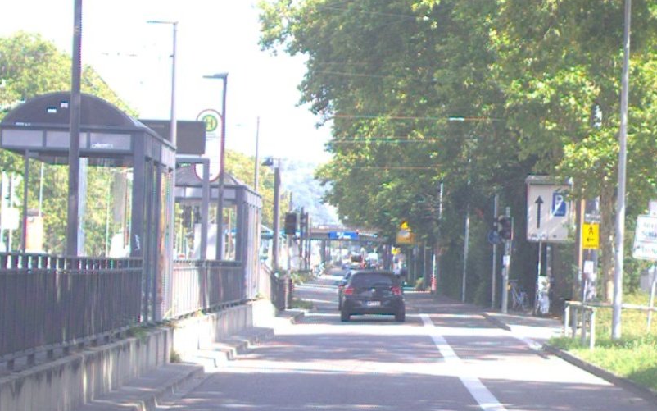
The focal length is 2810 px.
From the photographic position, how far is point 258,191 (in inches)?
2400

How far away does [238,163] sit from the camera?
2124 inches

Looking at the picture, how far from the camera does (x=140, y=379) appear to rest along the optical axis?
30743mm

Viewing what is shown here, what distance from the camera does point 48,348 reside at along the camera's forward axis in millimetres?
23248

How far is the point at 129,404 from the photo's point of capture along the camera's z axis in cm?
2609

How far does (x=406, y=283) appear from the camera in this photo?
251ft

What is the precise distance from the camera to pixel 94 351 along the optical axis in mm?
26306

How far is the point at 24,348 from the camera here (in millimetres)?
21952
